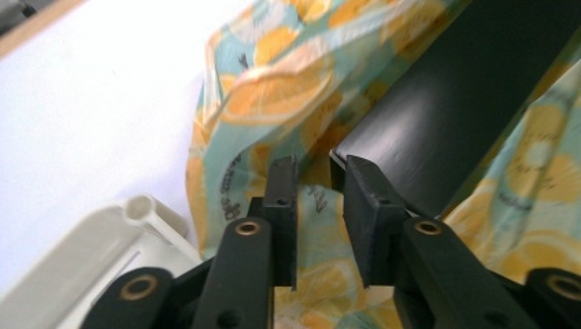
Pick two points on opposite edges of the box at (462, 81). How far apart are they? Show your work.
Real size ~ 4.7 cm
Edges: (424, 53), (512, 118)
Apparent size = sqrt((512 - 424)**2 + (118 - 53)**2) = 109 px
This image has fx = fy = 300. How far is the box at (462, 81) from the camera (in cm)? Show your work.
Distance from the camera = focal length * real size / apparent size = 300 * 4.7 / 109 = 12.9 cm
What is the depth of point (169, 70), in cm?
23.7
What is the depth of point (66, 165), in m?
0.21
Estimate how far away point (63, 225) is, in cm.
18.7
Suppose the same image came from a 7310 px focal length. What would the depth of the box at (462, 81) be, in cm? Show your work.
Distance from the camera = focal length * real size / apparent size = 7310 * 4.7 / 109 = 315.2 cm
